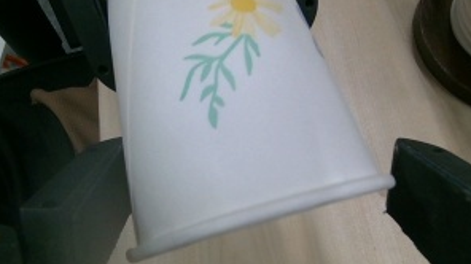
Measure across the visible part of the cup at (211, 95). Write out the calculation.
True span ≈ 4.8 cm
Opposite edges: (120, 103), (334, 86)
Span in the image = √((334 - 120)² + (103 - 86)²) = 215 px
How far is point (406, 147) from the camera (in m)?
0.086
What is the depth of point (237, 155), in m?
0.060
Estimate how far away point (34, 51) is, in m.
0.445
